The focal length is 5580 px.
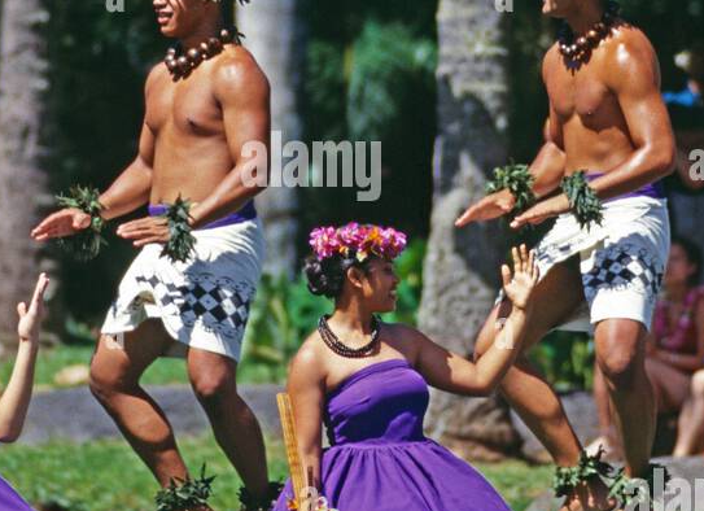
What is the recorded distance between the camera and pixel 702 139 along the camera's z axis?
1028 inches

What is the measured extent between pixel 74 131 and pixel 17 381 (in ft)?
89.1

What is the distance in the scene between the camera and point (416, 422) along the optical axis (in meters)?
15.7

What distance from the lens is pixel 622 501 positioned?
17.6m

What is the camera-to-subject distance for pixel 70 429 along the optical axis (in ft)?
97.2

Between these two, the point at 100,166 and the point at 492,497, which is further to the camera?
the point at 100,166

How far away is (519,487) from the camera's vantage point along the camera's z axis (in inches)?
996

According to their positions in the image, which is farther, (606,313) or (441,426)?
(441,426)

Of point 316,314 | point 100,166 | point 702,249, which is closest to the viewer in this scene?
point 702,249

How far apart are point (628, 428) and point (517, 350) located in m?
2.08

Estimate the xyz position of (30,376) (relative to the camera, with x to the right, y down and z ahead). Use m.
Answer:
(-0.83, 0.31, 14.43)

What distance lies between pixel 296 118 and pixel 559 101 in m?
15.9

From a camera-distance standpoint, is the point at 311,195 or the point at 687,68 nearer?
the point at 687,68

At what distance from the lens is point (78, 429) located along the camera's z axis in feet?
97.3

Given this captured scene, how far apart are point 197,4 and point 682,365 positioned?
8.91 m

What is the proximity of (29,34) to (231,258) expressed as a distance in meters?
16.9

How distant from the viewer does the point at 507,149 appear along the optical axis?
1063 inches

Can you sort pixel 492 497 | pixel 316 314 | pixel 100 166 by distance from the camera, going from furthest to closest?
pixel 100 166
pixel 316 314
pixel 492 497

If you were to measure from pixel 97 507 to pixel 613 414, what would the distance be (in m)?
7.92

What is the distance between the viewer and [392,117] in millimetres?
38718

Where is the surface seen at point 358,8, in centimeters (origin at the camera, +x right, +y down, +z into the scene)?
(5, -177, 3990)

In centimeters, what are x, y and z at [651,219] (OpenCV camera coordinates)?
(95, -11, 1765)

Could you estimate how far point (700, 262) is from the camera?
26.7 meters
